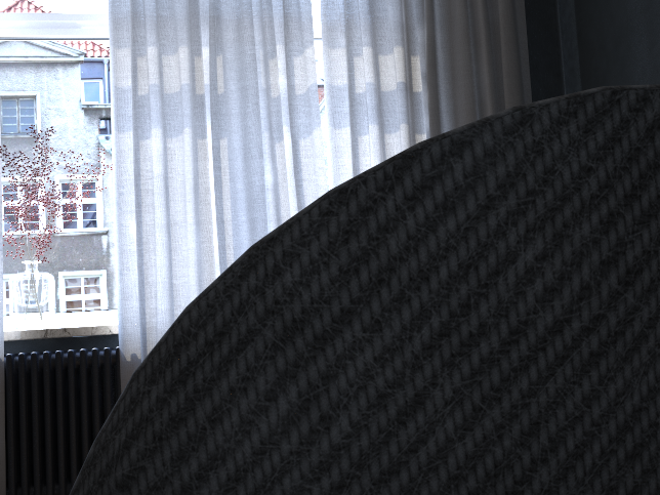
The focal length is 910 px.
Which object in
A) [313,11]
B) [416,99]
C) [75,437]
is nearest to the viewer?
[75,437]

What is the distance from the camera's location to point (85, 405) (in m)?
3.71

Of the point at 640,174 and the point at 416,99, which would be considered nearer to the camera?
the point at 640,174

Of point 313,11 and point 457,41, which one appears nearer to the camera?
point 457,41

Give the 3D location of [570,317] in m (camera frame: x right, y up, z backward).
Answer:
(0.10, -0.03, -0.36)

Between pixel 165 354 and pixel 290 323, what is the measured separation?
0.06m

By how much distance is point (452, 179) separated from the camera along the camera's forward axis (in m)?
0.35

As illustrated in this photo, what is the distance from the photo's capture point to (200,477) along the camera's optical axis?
14.6 inches

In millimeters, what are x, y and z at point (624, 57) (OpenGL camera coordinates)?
(1203, 776, -3632)

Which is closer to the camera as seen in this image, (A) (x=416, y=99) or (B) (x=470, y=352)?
(B) (x=470, y=352)

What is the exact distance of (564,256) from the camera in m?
0.35

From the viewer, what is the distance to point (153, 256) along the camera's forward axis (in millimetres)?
3742

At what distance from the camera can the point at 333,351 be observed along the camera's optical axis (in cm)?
36

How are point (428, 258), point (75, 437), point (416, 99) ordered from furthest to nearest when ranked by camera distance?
point (416, 99), point (75, 437), point (428, 258)

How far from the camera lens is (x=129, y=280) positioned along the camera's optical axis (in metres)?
3.75

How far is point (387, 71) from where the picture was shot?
3949 millimetres

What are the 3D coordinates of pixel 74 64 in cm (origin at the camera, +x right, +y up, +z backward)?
(-115, 83, -422)

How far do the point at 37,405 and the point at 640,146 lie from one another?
3.63 m

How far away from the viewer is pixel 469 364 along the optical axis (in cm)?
35

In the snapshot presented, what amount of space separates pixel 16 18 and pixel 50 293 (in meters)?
1.27

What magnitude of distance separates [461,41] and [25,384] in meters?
2.32

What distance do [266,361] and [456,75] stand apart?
3791 mm

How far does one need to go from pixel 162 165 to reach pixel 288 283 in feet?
11.6
